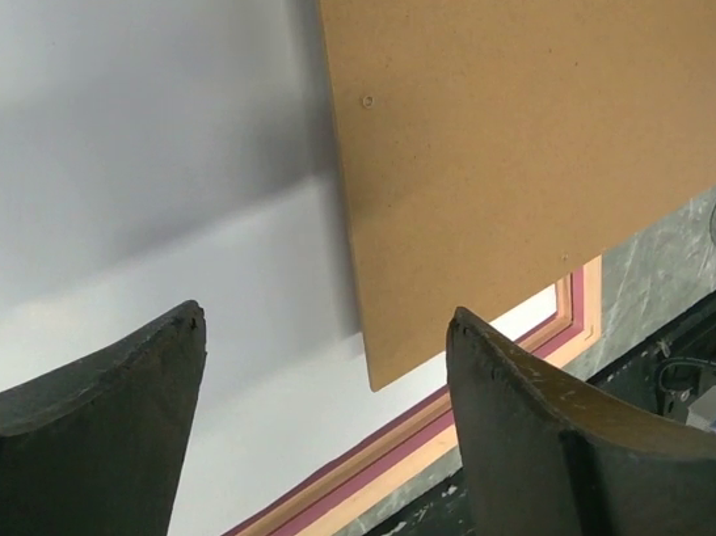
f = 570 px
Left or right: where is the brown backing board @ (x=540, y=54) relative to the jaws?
Right
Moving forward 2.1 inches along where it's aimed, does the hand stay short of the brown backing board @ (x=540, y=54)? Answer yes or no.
Yes
